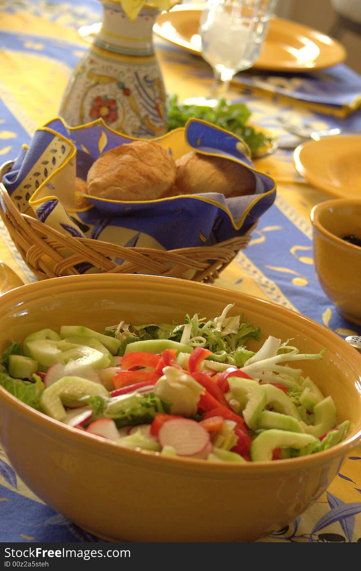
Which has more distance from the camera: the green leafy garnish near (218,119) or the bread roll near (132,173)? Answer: the green leafy garnish
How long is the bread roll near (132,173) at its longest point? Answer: 7.9 centimeters
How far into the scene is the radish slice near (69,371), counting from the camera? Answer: 65.2 centimeters
